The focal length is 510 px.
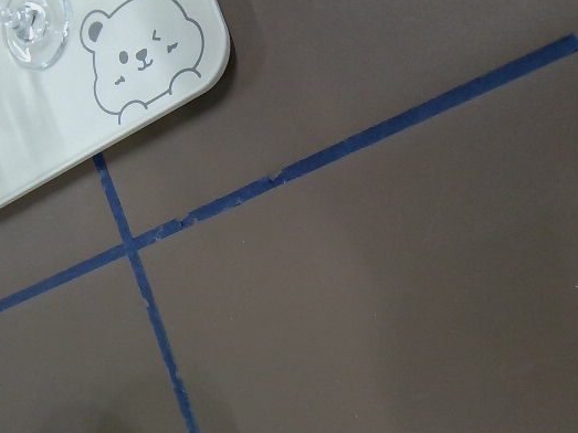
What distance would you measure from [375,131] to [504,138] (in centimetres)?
7.5

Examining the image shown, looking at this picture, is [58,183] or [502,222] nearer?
[502,222]

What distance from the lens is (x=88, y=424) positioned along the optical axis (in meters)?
0.42

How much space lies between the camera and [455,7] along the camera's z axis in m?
0.30

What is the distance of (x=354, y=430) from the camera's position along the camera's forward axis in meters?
0.33

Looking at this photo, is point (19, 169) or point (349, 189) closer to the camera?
point (349, 189)

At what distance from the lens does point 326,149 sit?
13.01 inches

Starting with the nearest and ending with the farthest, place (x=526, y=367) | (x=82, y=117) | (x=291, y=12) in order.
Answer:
(x=526, y=367)
(x=291, y=12)
(x=82, y=117)

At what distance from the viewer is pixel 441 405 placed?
1.020ft

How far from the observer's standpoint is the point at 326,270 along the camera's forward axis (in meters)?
0.34

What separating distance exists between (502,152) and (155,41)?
9.84 inches

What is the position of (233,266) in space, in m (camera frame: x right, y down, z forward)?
(-0.039, 0.036, 0.360)

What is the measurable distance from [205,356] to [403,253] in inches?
6.48

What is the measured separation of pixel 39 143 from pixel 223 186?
174 millimetres

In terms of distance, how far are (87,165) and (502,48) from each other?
1.007ft

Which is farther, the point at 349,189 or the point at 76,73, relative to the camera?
the point at 76,73

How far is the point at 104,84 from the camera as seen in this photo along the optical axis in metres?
0.39

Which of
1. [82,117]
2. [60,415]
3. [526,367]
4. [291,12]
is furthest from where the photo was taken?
[60,415]

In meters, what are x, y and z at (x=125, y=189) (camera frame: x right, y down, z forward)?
(-0.125, -0.021, 0.392)

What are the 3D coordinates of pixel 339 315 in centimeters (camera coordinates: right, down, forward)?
(3.3, 6.5, 33.2)

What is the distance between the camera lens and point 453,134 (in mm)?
301

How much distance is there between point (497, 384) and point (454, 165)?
13.2cm

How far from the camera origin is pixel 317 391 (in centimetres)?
34.1
